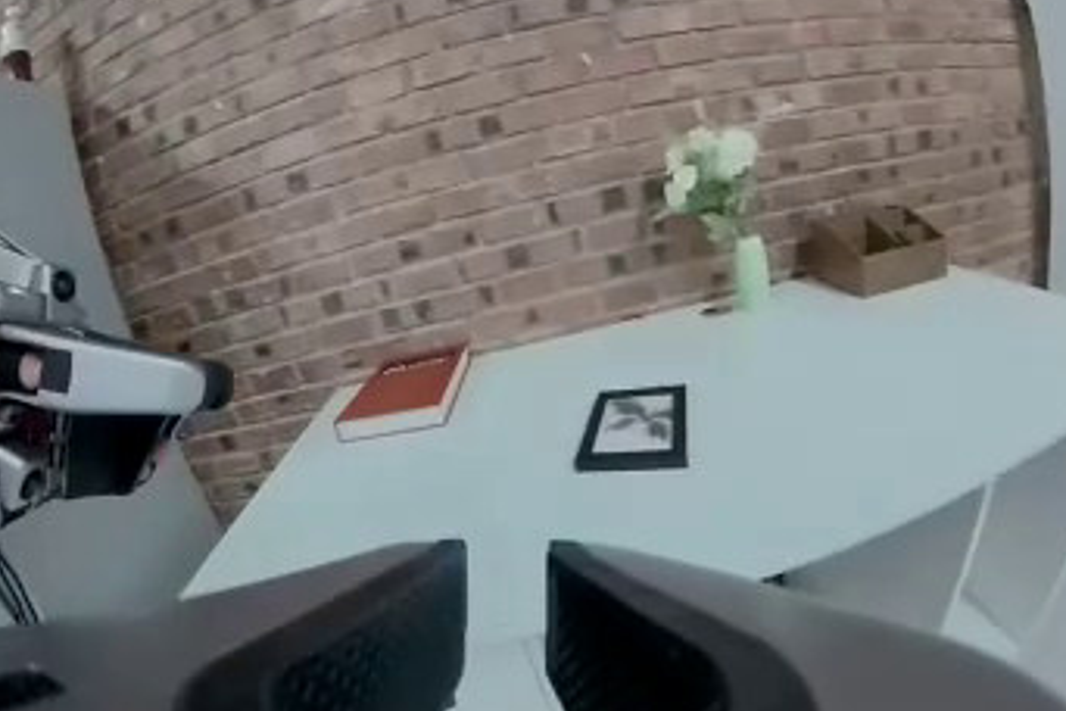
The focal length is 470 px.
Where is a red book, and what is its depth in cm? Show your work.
Pixel: (403, 391)
Opposite edges: (343, 408), (462, 382)
Span in pixels = sqrt((462 - 343)**2 + (408 - 382)**2) = 122 px
True span ~ 19.3 cm
Distance = focal length * true span / span in pixels = 470 * 19.3 / 122 = 74.4 cm
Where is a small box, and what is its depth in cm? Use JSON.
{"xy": [880, 251], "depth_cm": 72.0}
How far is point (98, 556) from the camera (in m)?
0.59
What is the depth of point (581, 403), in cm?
62.1
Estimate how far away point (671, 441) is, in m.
0.46
